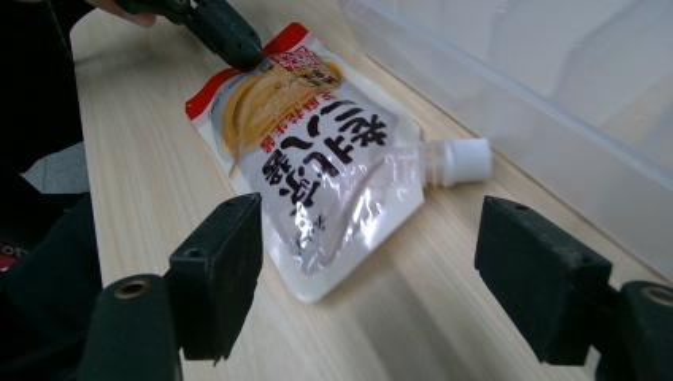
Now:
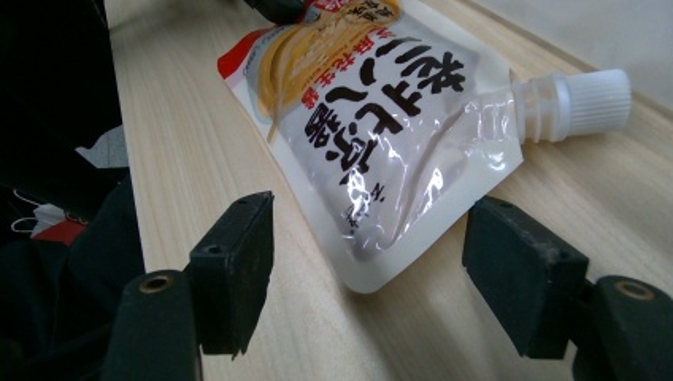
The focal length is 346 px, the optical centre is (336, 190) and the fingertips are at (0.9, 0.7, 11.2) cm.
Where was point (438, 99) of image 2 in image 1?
[365, 151]
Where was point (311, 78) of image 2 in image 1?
[269, 127]
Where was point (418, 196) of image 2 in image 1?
[350, 225]
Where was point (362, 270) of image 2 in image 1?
[305, 283]
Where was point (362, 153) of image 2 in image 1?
[308, 191]
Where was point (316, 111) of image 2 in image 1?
[272, 155]
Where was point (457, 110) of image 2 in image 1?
[379, 160]
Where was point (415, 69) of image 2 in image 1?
[349, 126]
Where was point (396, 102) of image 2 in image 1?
[334, 152]
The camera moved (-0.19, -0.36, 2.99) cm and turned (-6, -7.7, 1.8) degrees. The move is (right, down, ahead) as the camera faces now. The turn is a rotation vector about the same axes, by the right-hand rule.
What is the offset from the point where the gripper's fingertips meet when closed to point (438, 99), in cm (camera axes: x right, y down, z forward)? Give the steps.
Match in image 1: (365, 151)
Lens distortion: small
Without the rotation = (365, 151) rotated by (6, 7.7, -1.8) degrees = (412, 111)
Shift in x = 412 - 438 = -26 px
Pixels from centre = 412 - 336 = 76 px
Depth = (focal length · move right - pixels from centre · move ahead) / shift = (346 · (-0.19) - 76 · 2.99) / (-26) = (-65.74 - 227.24) / (-26) = -292.98 / (-26) = 11.3 cm
Right of the camera = (x - centre x) · depth / focal length = (438 - 336) · 11.3 / 346 = 3.3 cm
Down from the camera = (y - centre y) · depth / focal length = (99 - 190) · 11.3 / 346 = -3.0 cm
From the fingertips = (right, down, depth) - fingertips = (3.3, -3.0, 11.3) - (0.9, 0.7, 11.2) = (2.4, -3.7, 0.1) cm
Would closing now pinch that exact spot? no
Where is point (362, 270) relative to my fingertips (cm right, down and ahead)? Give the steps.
Match in image 1: (305, 283)
Lens distortion: small
Without the rotation = (305, 283) rotated by (6, 7.7, -1.8) degrees = (354, 245)
Shift in y = 245 - 270 = -25 px
Pixels from centre = 245 - 190 = 55 px
Depth = (focal length · move down - pixels from centre · move ahead) / shift = (346 · (-0.36) - 55 · 2.99) / (-25) = (-124.56 - 164.45) / (-25) = -289.01 / (-25) = 11.6 cm
Right of the camera = (x - centre x) · depth / focal length = (362 - 336) · 11.6 / 346 = 0.9 cm
Down from the camera = (y - centre y) · depth / focal length = (270 - 190) · 11.6 / 346 = 2.7 cm
From the fingertips = (right, down, depth) - fingertips = (0.9, 2.7, 11.6) - (0.9, 0.7, 11.2) = (0.0, 2.0, 0.4) cm
Would closing now pinch that exact spot? no
